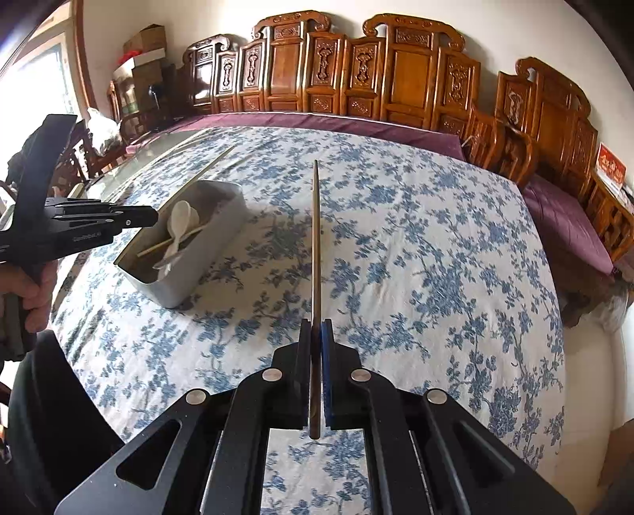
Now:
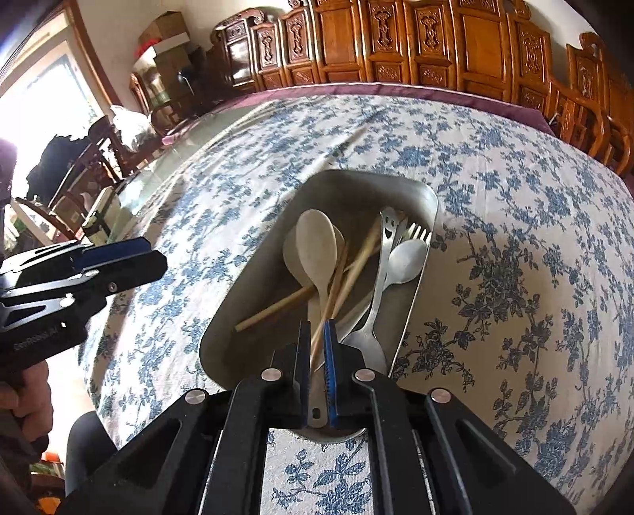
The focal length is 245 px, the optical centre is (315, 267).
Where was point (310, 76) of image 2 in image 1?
[256, 103]
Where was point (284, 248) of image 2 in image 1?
[168, 220]
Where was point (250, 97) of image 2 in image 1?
[204, 118]
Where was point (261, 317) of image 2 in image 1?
[149, 250]
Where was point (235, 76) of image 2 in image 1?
[196, 96]
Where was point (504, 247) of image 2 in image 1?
[299, 222]
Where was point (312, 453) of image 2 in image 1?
[155, 319]
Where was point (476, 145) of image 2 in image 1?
[327, 162]
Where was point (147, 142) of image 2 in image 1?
[113, 148]
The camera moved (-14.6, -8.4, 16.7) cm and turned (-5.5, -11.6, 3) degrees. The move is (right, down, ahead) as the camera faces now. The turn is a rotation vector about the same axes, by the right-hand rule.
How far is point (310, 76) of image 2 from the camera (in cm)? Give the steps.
Same point in image 1: (256, 103)
Lens distortion: too large to triangulate
Depth by eye ≈ 103.3 cm
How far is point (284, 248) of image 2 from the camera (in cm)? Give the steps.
Same point in image 1: (168, 220)
Lens distortion: too large to triangulate
Depth by eye ≈ 20.7 cm
